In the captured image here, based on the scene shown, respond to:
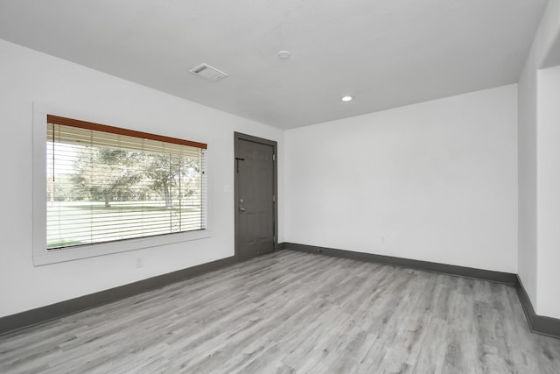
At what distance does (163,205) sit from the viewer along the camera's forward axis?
3.67 m

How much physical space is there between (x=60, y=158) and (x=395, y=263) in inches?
191

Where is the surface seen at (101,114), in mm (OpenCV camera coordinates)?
(-2091, -848, 3053)

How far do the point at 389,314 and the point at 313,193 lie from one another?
3050 mm

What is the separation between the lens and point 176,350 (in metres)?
2.10

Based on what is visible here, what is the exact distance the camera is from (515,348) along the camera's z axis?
2.12 metres

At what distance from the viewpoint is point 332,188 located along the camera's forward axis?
5.21 metres

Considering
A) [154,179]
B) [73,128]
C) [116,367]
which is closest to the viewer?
[116,367]

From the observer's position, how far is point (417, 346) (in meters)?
2.14

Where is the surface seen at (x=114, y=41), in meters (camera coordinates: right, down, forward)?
(-1.55, -1.36, 2.44)

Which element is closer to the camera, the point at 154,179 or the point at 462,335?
the point at 462,335

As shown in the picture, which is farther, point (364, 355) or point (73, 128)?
point (73, 128)

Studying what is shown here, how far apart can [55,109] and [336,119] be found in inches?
167

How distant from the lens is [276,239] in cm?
566

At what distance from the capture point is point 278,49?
8.45ft

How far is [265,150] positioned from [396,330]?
13.0 feet

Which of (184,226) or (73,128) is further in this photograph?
(184,226)

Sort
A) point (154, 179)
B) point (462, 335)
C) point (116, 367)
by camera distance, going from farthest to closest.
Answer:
point (154, 179) → point (462, 335) → point (116, 367)

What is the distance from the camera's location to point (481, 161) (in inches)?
146

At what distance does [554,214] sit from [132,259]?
443cm

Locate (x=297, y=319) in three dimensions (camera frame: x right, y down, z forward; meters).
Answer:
(0.18, 1.32, 2.61)

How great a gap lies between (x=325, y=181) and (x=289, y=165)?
3.28ft

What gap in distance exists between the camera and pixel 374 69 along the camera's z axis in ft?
9.92
